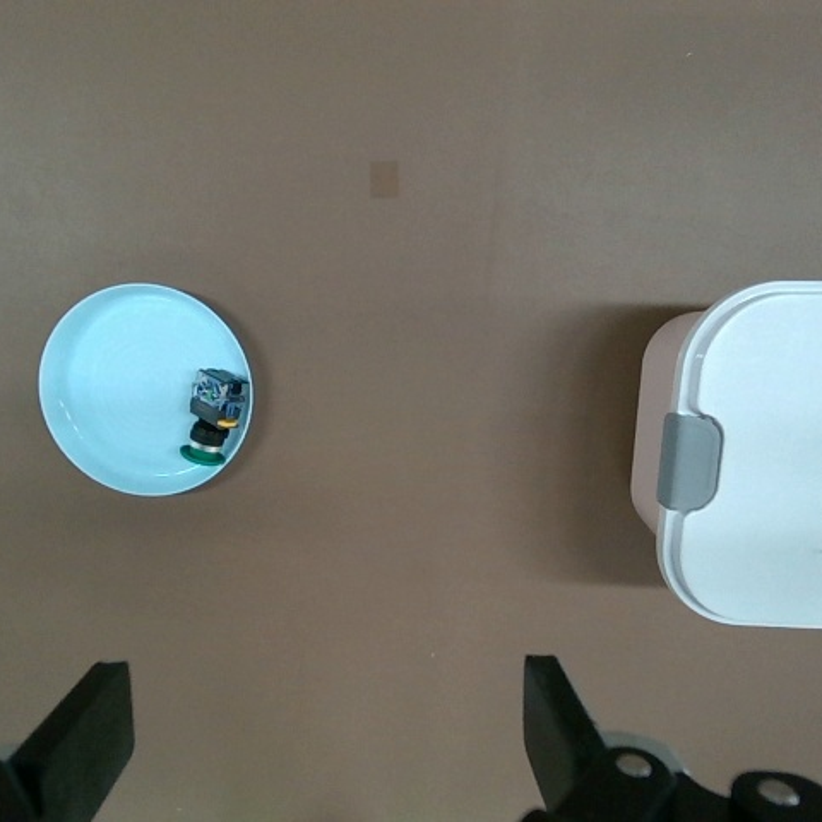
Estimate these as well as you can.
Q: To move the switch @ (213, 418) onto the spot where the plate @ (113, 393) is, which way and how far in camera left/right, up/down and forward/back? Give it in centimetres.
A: 9.7 to the left, then 2.3 up, then 3.4 forward
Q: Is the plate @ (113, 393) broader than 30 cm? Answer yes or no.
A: no
